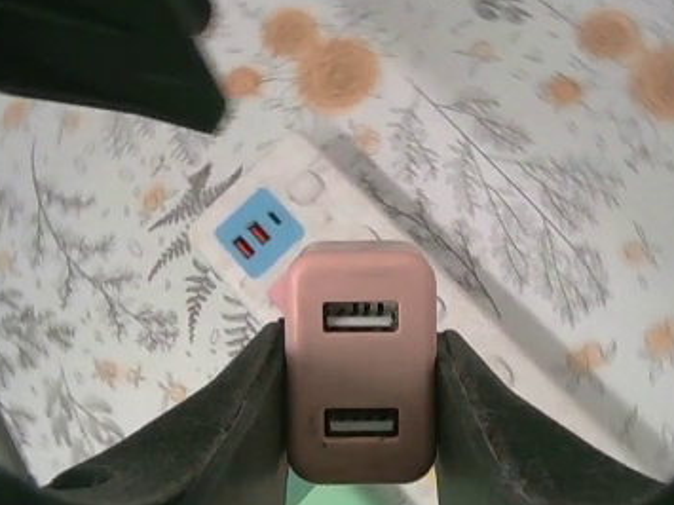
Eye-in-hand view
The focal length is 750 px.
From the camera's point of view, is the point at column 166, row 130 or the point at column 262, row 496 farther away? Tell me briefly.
The point at column 166, row 130 is more distant.

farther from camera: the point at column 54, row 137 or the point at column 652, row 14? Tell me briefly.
I think the point at column 54, row 137.

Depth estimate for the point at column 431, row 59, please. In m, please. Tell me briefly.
It's 0.396 m away.

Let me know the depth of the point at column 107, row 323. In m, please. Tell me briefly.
Its depth is about 0.405 m.

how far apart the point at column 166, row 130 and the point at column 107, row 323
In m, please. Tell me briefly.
Around 0.113 m, point to point.

